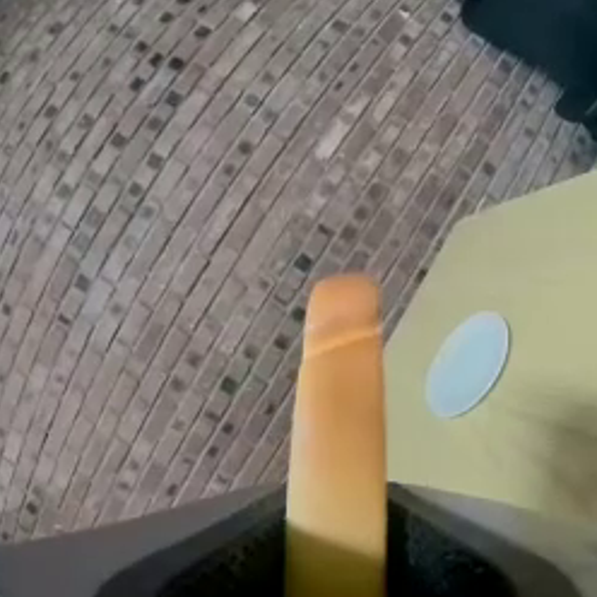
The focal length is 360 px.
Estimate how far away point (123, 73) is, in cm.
81.8
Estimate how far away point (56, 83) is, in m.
0.79
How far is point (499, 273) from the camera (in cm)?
53.5
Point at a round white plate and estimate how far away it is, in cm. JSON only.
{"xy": [465, 364], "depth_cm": 48.0}
